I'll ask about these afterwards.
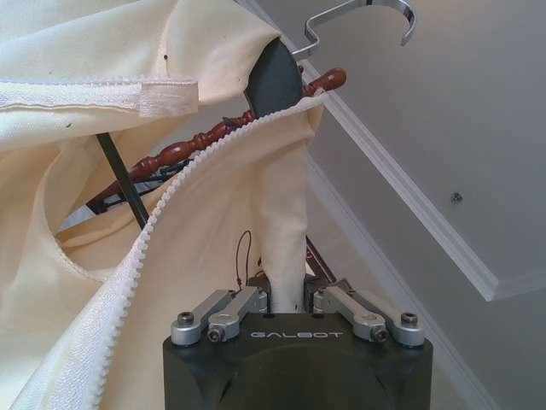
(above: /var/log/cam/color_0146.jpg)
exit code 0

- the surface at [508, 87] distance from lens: 1.78 meters.
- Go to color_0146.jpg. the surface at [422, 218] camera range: 2.74 meters.
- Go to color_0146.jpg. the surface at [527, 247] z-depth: 2.13 meters.
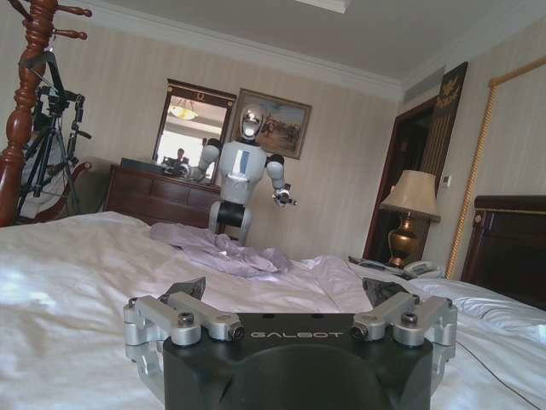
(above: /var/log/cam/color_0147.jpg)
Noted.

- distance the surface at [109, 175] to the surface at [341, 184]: 2.38 meters.
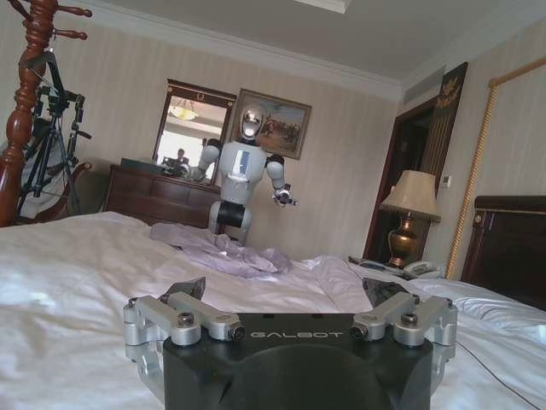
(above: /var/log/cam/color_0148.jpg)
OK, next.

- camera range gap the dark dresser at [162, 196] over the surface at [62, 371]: 2.73 meters.
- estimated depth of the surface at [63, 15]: 3.49 meters.
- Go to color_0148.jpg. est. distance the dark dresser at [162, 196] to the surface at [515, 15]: 3.00 meters.
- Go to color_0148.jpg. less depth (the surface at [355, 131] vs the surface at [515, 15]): The surface at [515, 15].
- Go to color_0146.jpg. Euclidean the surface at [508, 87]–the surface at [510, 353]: 2.00 meters.
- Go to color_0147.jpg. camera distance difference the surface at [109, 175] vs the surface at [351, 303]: 2.19 meters.
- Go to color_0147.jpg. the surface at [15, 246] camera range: 0.82 meters.
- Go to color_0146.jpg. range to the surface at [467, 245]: 2.59 meters.
